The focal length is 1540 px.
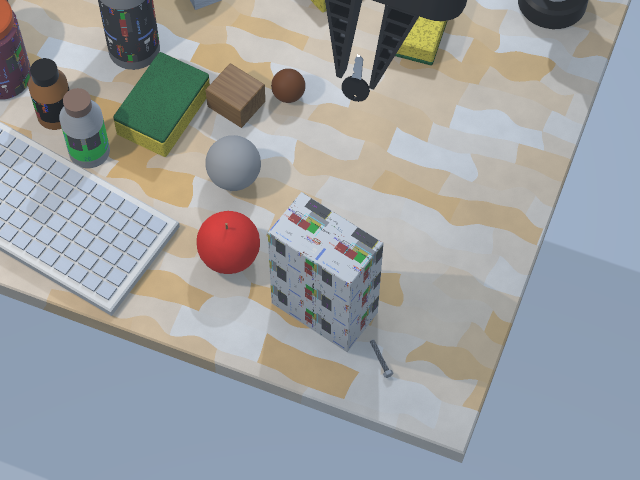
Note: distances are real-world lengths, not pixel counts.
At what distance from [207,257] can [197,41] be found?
0.317 meters

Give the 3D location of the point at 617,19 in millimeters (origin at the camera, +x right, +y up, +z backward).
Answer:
(358, 265, -1854)

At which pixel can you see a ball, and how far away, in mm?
(288, 85), 1764 mm

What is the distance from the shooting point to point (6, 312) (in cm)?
239.4

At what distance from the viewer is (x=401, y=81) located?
1.811 m

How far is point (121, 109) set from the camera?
68.78 inches

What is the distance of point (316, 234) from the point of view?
5.017 feet

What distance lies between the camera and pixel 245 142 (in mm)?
1705

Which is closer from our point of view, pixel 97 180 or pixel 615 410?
pixel 97 180

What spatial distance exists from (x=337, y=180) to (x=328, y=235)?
0.746 ft

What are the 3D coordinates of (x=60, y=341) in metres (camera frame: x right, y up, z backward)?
(-0.399, -0.156, -2.371)

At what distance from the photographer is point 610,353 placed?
7.754 feet

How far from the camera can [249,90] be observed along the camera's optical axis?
175.9 cm

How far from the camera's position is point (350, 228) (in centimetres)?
153.3

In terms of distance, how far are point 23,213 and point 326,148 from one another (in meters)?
0.350

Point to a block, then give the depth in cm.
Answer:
(235,95), 175.6 cm

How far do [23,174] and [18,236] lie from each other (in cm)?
7.9

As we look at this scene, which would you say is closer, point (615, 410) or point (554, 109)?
point (554, 109)

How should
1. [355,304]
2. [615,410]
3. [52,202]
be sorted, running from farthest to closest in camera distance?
[615,410], [52,202], [355,304]
